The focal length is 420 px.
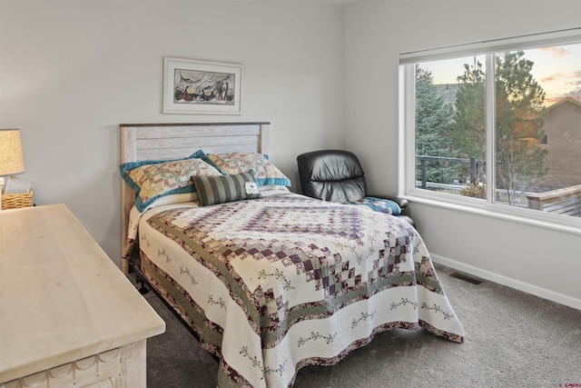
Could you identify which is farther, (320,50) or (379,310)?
(320,50)

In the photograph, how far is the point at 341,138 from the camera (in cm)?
493

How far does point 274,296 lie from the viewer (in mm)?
1887

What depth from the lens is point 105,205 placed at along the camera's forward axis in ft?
11.3

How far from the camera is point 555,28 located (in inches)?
117

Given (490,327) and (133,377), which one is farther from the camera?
(490,327)

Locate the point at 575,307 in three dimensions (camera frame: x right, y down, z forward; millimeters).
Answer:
(2002, 798, 2986)

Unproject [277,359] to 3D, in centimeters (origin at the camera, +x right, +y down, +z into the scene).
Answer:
(-6, 73, 188)

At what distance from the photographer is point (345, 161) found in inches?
176

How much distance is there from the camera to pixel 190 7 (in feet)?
12.0

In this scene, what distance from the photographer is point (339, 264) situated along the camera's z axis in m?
2.19

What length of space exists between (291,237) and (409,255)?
74cm

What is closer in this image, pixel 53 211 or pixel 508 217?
pixel 53 211

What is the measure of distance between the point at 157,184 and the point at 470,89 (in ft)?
9.10

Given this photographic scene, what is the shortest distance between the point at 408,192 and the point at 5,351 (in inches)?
157

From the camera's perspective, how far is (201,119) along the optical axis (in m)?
3.85

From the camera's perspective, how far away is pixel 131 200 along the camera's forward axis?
3498 mm

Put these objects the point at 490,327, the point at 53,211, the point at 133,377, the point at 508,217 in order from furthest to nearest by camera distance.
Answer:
the point at 508,217, the point at 490,327, the point at 53,211, the point at 133,377

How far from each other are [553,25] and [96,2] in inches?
132

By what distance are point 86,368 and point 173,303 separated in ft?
5.37

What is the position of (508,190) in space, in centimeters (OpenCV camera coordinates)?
(181, -3, 352)

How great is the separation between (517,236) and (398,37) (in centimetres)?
217

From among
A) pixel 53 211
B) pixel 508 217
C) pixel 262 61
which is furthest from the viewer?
pixel 262 61
